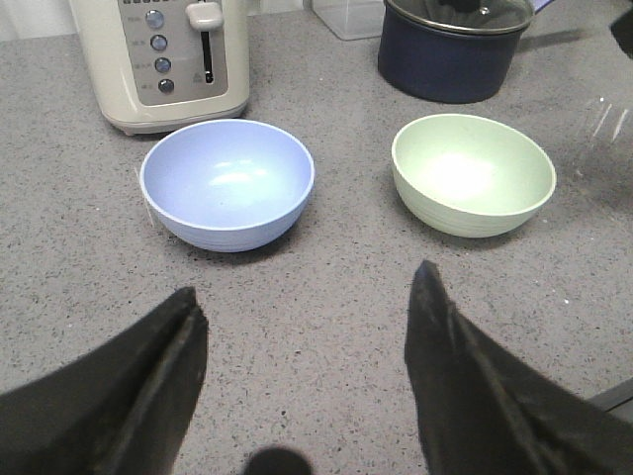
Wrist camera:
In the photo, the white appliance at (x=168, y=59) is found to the left of the gripper.
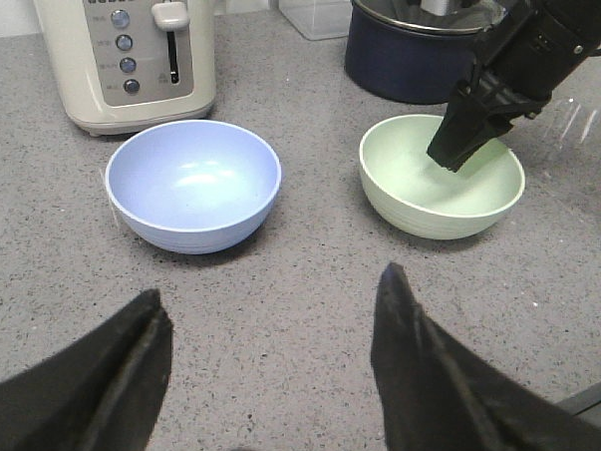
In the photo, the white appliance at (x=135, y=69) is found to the left of the gripper.
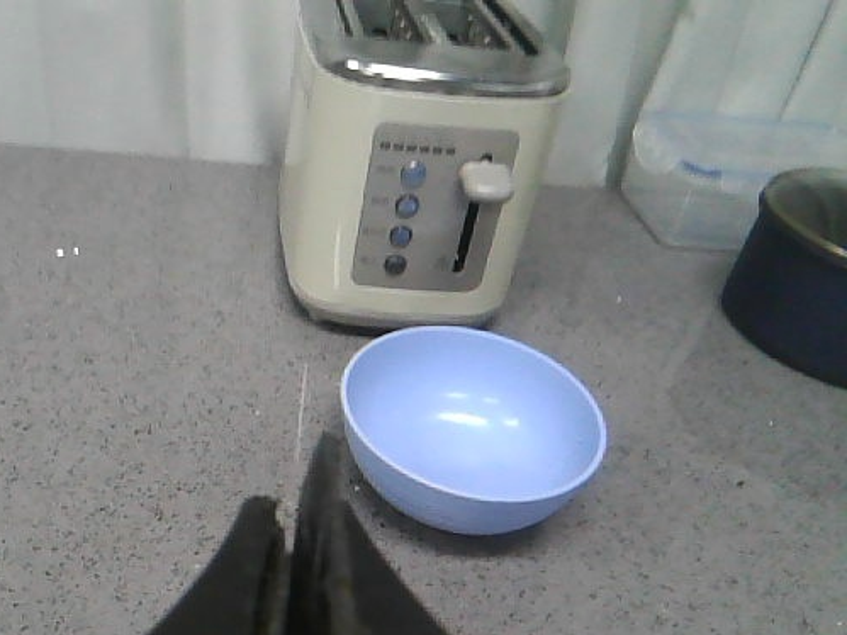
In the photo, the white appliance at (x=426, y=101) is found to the right of the gripper.
